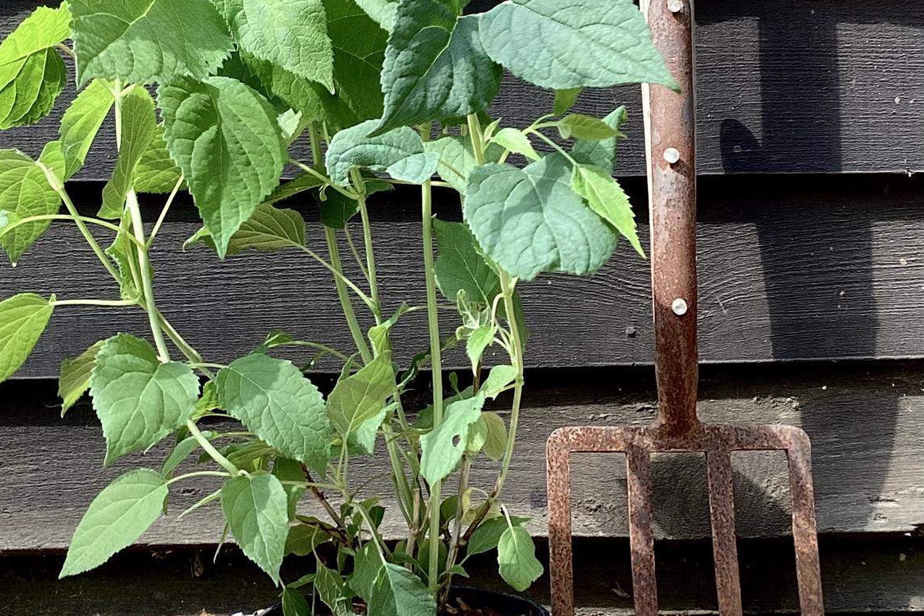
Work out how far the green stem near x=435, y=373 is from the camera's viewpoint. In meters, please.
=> Maybe 1.025 meters.
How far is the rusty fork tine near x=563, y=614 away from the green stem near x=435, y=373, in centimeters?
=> Somewhere around 28.0 centimeters.
